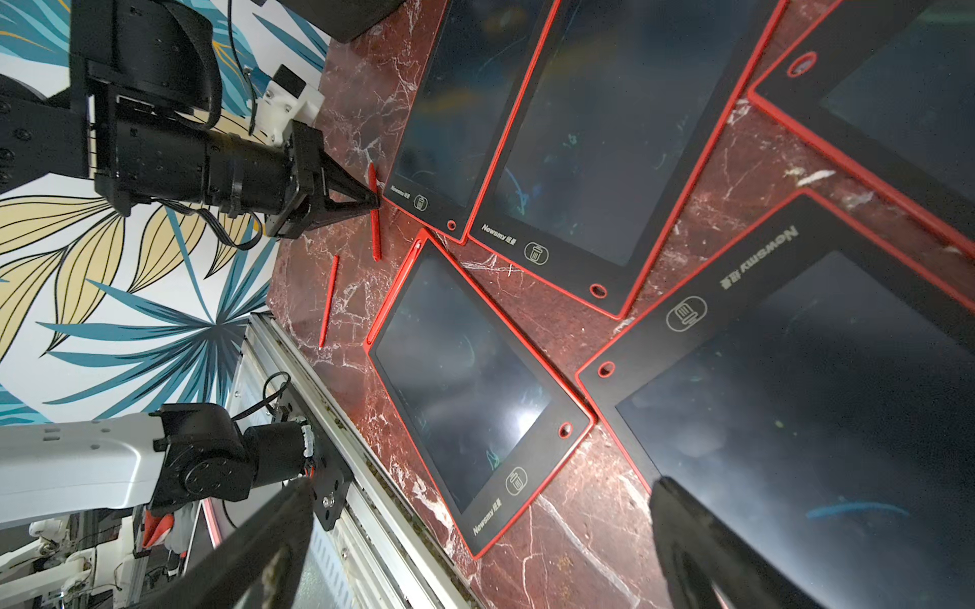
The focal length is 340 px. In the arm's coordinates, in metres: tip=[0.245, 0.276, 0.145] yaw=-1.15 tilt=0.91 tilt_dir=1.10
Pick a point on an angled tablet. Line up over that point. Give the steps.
Angled tablet: at (641, 72)
Going straight down, the gripper lands at: (625, 433)
Error right in the image ≈ 0.027 m
Error up in the image ≈ 0.200 m
Image right, in the arm's axes = (cos(yaw), sin(yaw)) = (cos(-1.15), sin(-1.15)) = (0.408, -0.913)
Image up, in the arm's axes = (-sin(yaw), cos(yaw)) = (0.913, 0.408)
Move = error right × image right + error up × image up = 0.027 × (0.408, -0.913) + 0.200 × (0.913, 0.408) = (0.194, 0.057) m
Goal = tip + move = (0.245, 0.276) + (0.194, 0.057) = (0.439, 0.333) m
Distance to move = √(0.194² + 0.057²) = 0.202 m
Lined up already (within 0.02 m)? 0.202 ≥ 0.02, so no
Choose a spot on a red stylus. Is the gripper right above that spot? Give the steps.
Red stylus: at (330, 293)
Going straight down, the gripper lands at: (625, 433)
Error right in the image ≈ -0.354 m
Error up in the image ≈ 0.124 m
Image right, in the arm's axes = (cos(yaw), sin(yaw)) = (cos(-1.15), sin(-1.15)) = (0.408, -0.913)
Image up, in the arm's axes = (-sin(yaw), cos(yaw)) = (0.913, 0.408)
Move = error right × image right + error up × image up = -0.354 × (0.408, -0.913) + 0.124 × (0.913, 0.408) = (-0.031, 0.374) m
Goal = tip + move = (0.245, 0.276) + (-0.031, 0.374) = (0.214, 0.650) m
Distance to move = √((-0.031)² + 0.374²) = 0.375 m
Lined up (within 0.02 m)? 0.375 ≥ 0.02, so no
